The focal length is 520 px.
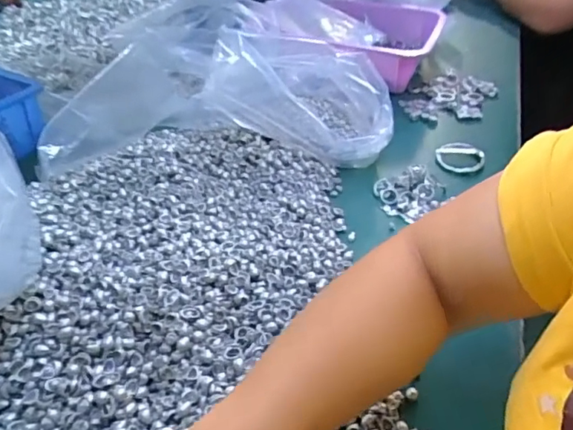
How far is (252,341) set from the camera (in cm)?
43.1

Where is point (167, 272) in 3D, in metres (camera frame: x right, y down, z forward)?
(-0.107, 0.051, 0.468)

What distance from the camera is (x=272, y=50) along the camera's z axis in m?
0.62

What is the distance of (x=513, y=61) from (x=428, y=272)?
75.1 cm

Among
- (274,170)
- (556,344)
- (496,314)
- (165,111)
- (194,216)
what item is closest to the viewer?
(556,344)

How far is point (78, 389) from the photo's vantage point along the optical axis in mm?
387

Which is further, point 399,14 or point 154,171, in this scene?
point 399,14

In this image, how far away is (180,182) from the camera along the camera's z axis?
0.57m

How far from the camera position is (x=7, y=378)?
1.282ft

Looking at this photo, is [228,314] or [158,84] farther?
[158,84]

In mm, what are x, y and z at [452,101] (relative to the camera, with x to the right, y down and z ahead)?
(242, -165, 762)

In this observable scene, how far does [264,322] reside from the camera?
0.45m

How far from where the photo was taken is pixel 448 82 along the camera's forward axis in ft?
2.62

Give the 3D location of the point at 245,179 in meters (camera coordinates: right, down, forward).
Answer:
(-0.048, -0.042, 0.612)

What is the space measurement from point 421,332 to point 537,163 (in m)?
0.12

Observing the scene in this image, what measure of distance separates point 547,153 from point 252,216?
0.33 metres

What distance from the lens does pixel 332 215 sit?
0.57m

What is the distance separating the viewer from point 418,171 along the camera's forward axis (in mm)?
626

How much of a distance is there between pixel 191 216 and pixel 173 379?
0.18 m

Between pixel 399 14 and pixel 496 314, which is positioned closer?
pixel 496 314

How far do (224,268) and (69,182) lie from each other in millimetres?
211

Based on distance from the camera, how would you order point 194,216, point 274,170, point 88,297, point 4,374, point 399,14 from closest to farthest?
1. point 4,374
2. point 88,297
3. point 194,216
4. point 274,170
5. point 399,14

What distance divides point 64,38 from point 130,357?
0.71 meters
